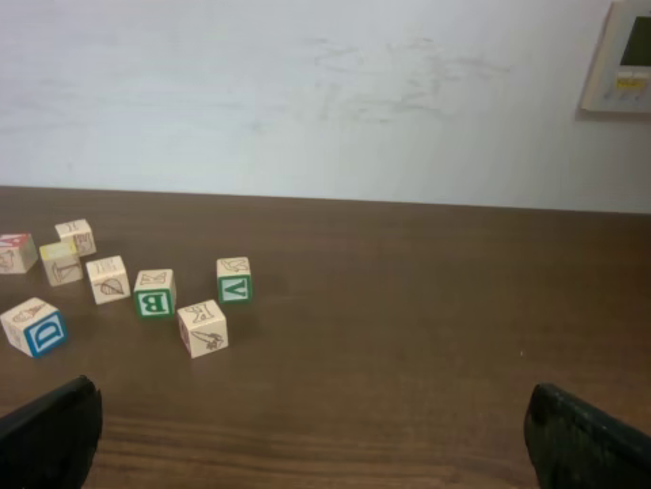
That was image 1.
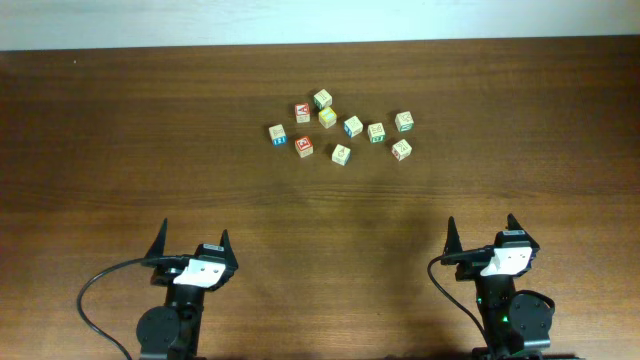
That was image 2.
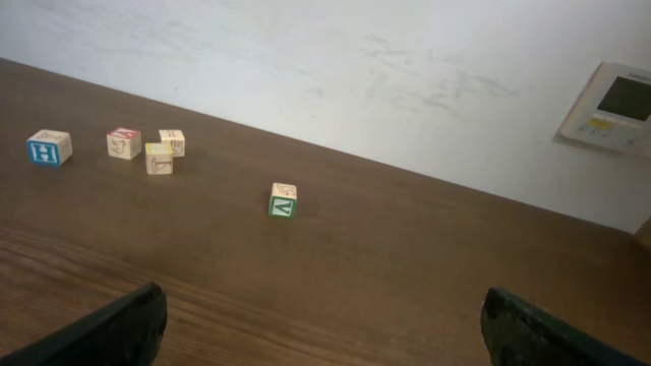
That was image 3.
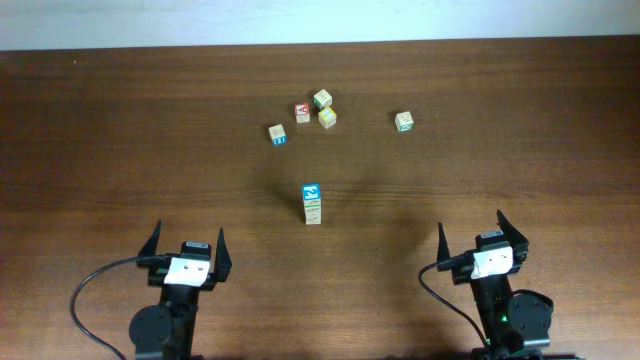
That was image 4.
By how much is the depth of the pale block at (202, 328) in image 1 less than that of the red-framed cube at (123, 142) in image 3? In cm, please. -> 9.1 cm
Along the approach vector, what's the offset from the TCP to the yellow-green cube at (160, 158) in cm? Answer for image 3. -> About 31.9 cm
